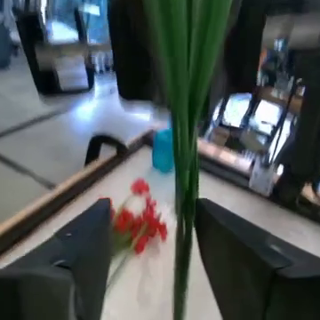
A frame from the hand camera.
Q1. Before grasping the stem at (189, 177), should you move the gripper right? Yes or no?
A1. Yes.

